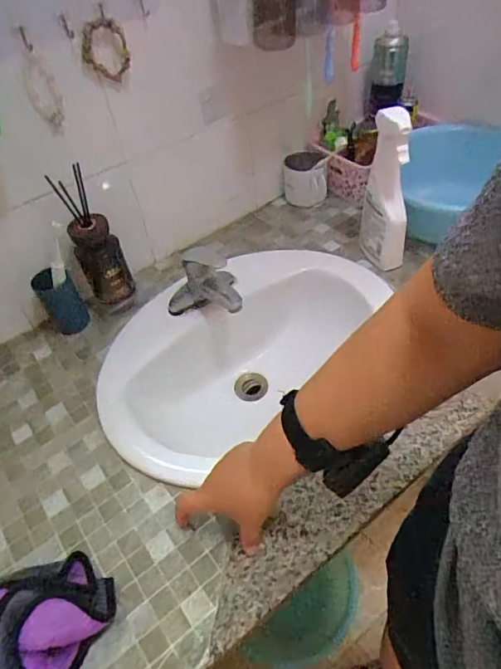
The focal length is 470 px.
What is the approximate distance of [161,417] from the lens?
730 millimetres

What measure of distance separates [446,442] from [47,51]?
2.296 ft

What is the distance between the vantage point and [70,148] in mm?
686

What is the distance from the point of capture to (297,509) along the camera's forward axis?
549mm

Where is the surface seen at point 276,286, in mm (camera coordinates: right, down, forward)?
(45, -83, 813)

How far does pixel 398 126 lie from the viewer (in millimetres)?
641

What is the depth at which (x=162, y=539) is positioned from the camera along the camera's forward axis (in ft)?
1.77

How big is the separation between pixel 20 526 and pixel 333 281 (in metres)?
0.59

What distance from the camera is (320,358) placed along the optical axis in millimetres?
837

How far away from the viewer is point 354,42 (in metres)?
0.74

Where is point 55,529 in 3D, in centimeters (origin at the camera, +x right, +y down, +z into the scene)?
(-23.3, 23.3, 55.9)

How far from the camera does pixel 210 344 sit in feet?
2.62

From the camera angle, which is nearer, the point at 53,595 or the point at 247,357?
the point at 53,595

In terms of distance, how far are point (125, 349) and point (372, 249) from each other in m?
0.44

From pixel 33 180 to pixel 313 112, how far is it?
0.51 m

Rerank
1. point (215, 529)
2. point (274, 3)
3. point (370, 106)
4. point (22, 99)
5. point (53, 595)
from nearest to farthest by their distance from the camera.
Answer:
point (53, 595) < point (215, 529) < point (22, 99) < point (274, 3) < point (370, 106)

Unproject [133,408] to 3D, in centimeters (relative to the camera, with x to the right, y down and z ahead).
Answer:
(-17.5, 11.1, 70.1)

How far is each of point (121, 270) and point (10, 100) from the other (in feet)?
0.89

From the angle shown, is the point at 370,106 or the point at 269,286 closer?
the point at 269,286

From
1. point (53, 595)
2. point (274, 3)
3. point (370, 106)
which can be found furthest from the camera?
point (370, 106)

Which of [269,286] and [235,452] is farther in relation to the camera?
[269,286]

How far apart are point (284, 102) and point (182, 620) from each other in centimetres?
78.4

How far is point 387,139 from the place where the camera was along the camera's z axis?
2.147 ft
